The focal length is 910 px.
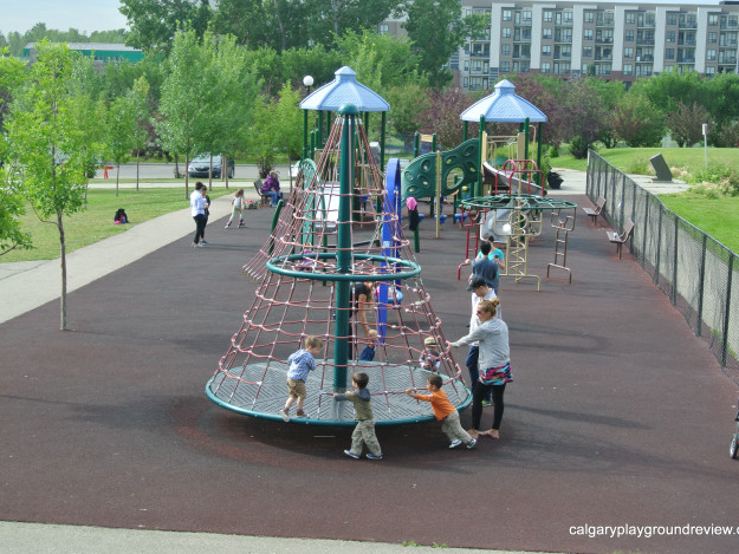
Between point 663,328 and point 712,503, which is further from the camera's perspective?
point 663,328

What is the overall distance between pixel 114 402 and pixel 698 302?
32.6 feet

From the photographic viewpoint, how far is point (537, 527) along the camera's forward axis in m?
8.01

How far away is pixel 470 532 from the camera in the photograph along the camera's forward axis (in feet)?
25.9

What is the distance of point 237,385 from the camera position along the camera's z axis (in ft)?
36.8

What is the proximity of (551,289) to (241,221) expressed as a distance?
520 inches

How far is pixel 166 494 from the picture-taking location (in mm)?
8621

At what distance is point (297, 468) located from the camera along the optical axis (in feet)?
30.9

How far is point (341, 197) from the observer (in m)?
11.2

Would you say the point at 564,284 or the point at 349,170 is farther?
the point at 564,284

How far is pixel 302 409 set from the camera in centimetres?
1028

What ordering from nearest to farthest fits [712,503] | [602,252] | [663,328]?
[712,503], [663,328], [602,252]

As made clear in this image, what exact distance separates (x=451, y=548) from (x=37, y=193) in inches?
373

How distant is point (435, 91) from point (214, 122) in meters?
35.2

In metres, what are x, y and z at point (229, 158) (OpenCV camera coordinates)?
(-8.91, -7.55, 58.14)

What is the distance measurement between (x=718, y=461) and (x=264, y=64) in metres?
72.4

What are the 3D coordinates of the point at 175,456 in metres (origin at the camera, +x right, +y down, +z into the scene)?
(-2.05, 1.90, 9.63)

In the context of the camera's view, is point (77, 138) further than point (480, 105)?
No

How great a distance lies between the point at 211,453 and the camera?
9786mm

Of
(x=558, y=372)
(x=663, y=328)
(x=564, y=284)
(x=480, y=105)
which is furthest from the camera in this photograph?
(x=480, y=105)

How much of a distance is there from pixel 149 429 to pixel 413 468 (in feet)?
10.4

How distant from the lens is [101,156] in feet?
61.4

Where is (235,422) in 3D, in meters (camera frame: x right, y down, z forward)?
(-1.61, 1.75, 10.94)
